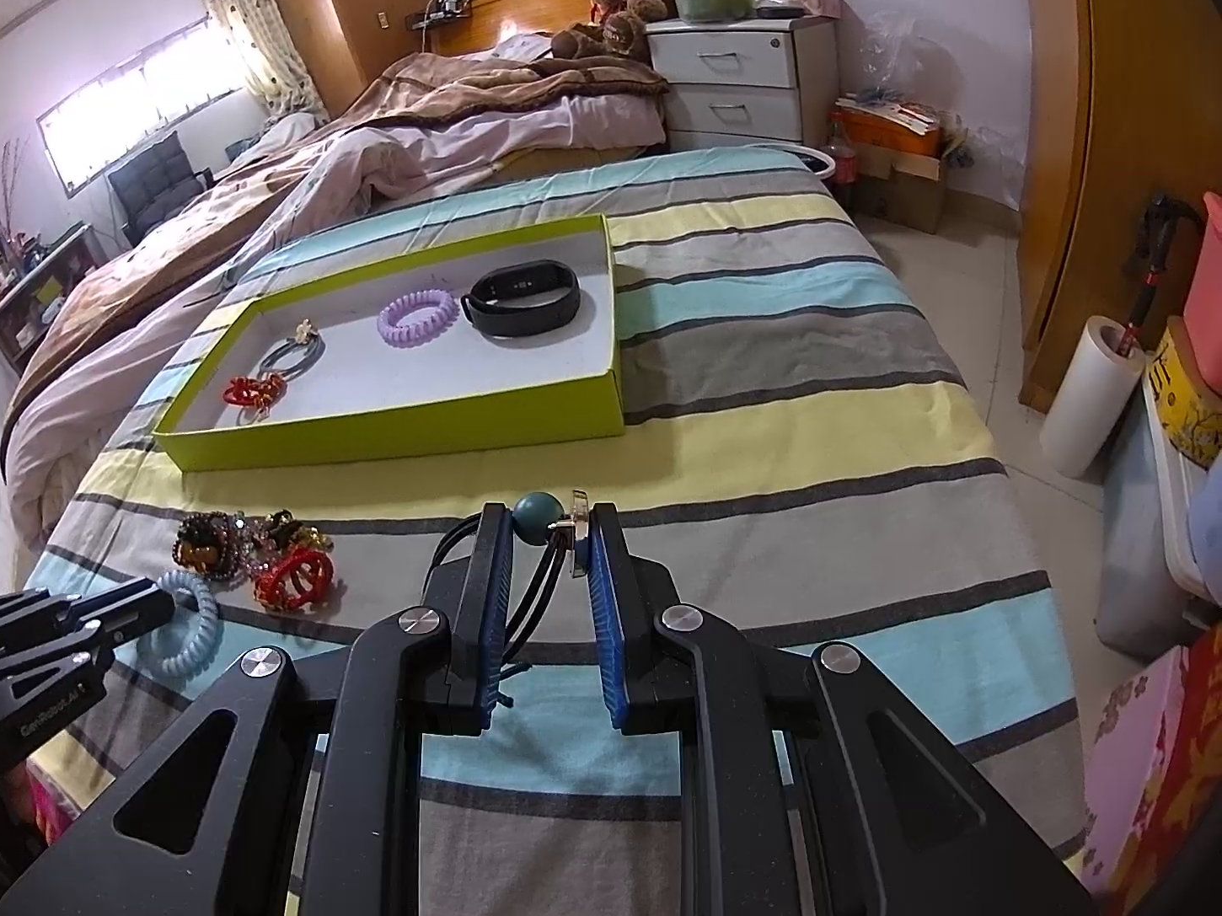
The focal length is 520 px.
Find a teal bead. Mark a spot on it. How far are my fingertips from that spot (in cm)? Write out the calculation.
Where the fingertips would meet: pixel (548, 533), depth: about 12.9 cm
Teal bead: pixel (536, 511), depth: about 12.0 cm
Ahead = object depth - fingertip depth = 12.0 - 12.9 = -0.9 cm
Right of the fingertips: about -0.3 cm
Down from the fingertips: about -0.8 cm
Straight-line distance = sqrt(ahead^2 + right^2 + down^2) = sqrt((-0.9)^2 + (-0.3)^2 + (-0.8)^2) = 1.2 cm
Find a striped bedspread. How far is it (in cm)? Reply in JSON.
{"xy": [811, 477], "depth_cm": 17.2}
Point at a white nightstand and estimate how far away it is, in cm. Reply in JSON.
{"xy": [747, 81], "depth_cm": 100.5}
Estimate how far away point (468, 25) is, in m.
1.927
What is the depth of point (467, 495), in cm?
21.0
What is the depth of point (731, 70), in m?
1.011
